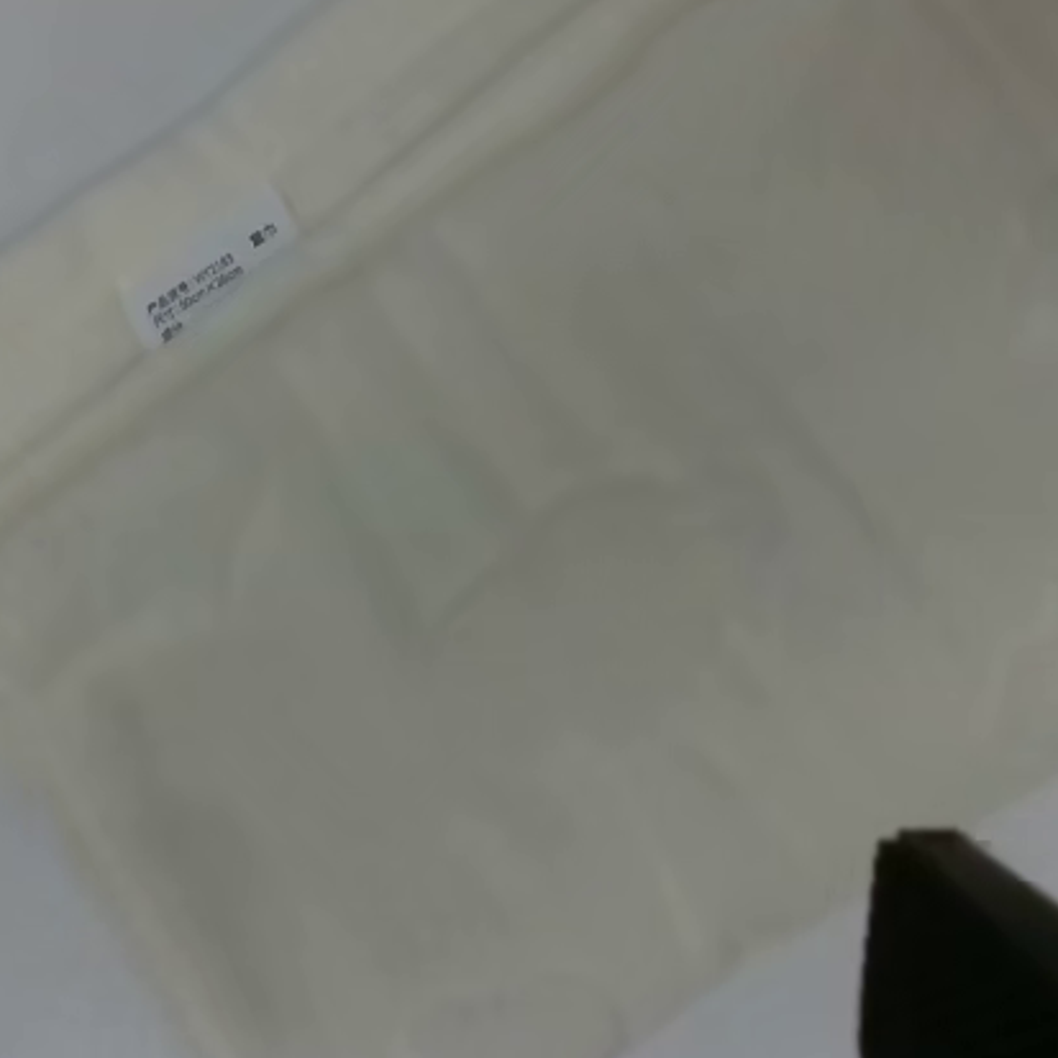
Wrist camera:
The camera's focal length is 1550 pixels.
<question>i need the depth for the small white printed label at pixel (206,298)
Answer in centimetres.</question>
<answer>23.2 cm</answer>
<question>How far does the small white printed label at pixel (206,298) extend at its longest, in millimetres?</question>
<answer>29 mm</answer>
